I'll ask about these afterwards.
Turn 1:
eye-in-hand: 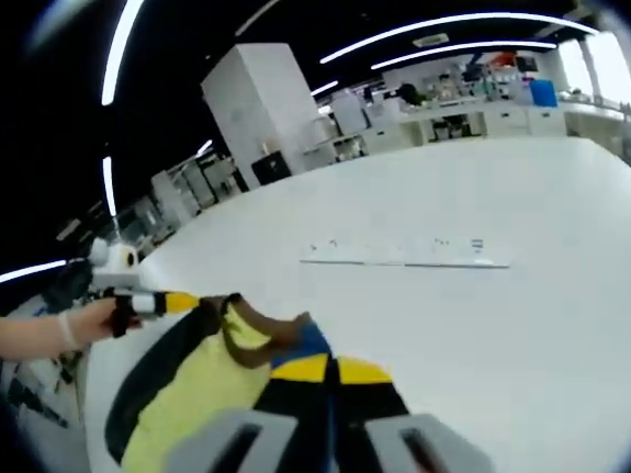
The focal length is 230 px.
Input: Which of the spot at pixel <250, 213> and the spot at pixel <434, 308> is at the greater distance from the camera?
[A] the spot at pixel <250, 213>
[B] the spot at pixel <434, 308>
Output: [A] the spot at pixel <250, 213>
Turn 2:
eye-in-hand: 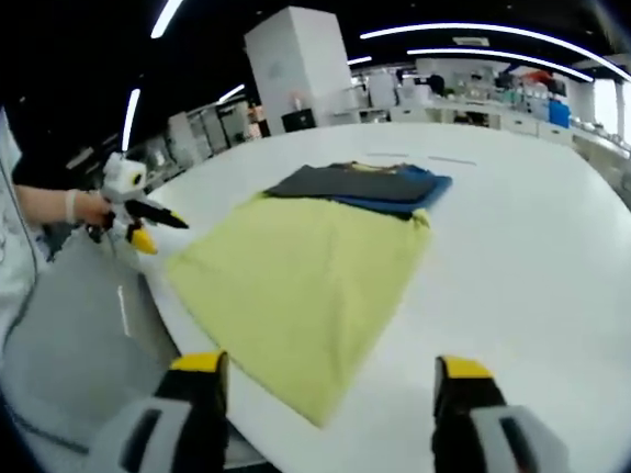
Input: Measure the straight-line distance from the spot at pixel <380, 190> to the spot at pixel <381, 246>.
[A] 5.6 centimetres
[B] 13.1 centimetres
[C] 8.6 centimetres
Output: [B] 13.1 centimetres
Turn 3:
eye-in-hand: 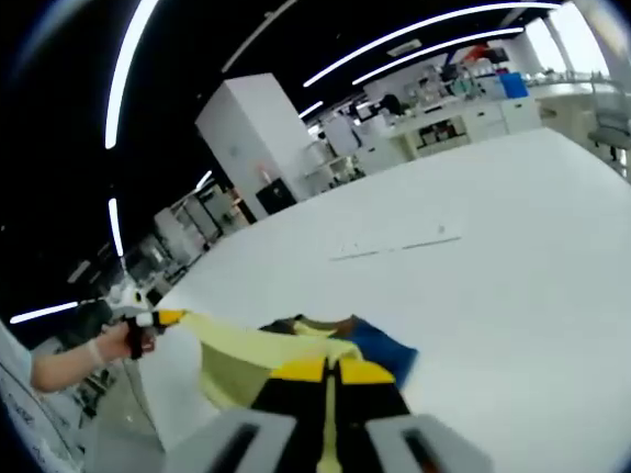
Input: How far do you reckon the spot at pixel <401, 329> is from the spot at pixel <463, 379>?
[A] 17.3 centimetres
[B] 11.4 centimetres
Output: [B] 11.4 centimetres
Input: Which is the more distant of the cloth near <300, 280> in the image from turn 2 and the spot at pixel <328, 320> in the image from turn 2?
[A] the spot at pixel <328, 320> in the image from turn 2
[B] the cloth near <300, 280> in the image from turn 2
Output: [B] the cloth near <300, 280> in the image from turn 2
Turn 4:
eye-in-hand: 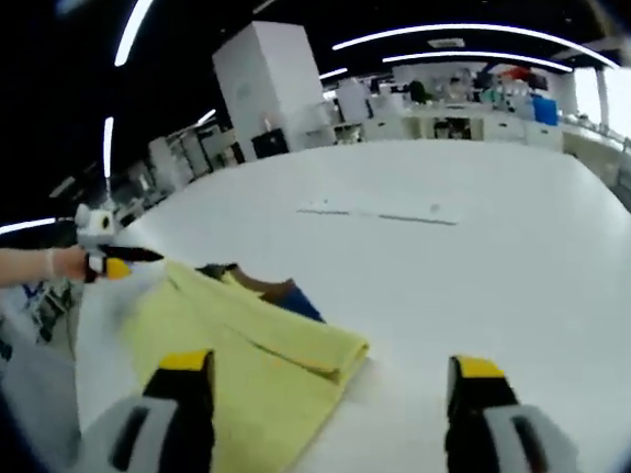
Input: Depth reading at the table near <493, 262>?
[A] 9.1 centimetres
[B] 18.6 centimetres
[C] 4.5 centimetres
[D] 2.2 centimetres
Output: [B] 18.6 centimetres
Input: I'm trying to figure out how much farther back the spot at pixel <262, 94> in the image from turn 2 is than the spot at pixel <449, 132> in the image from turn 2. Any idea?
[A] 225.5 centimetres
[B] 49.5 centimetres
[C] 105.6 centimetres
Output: [A] 225.5 centimetres
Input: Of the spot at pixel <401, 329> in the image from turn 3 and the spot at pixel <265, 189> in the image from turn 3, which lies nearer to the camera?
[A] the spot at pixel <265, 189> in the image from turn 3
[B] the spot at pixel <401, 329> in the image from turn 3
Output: [B] the spot at pixel <401, 329> in the image from turn 3
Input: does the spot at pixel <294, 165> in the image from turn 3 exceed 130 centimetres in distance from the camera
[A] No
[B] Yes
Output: [B] Yes
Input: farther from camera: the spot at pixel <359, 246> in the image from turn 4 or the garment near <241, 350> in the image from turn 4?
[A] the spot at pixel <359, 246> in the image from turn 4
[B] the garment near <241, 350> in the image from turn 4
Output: [A] the spot at pixel <359, 246> in the image from turn 4
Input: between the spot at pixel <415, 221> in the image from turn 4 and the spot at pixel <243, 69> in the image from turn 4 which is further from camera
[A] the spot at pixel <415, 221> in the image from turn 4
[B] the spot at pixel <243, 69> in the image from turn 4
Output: [B] the spot at pixel <243, 69> in the image from turn 4
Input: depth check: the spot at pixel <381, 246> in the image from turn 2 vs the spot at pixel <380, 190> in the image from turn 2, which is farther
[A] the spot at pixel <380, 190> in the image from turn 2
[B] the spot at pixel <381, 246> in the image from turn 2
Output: [A] the spot at pixel <380, 190> in the image from turn 2
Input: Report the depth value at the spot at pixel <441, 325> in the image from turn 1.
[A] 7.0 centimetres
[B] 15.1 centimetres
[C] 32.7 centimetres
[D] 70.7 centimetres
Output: [B] 15.1 centimetres
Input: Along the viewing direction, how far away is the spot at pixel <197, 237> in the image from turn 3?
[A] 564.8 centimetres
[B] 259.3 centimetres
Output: [A] 564.8 centimetres
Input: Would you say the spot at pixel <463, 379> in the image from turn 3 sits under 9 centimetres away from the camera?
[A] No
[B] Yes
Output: [A] No
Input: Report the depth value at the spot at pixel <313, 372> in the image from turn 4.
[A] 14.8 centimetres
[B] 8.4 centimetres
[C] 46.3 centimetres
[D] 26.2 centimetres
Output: [A] 14.8 centimetres
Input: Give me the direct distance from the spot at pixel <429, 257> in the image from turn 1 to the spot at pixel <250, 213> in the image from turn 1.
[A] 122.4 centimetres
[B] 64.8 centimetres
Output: [B] 64.8 centimetres
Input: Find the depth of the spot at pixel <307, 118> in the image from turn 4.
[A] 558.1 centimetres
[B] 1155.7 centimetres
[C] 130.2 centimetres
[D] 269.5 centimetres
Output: [D] 269.5 centimetres
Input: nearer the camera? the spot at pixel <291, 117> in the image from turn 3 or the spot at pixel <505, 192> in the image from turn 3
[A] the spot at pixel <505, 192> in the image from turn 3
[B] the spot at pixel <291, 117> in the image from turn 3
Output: [A] the spot at pixel <505, 192> in the image from turn 3
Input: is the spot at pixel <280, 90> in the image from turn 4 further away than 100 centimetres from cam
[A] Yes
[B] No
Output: [A] Yes
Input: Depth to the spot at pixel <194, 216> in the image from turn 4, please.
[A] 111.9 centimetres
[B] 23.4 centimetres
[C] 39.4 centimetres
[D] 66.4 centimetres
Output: [D] 66.4 centimetres
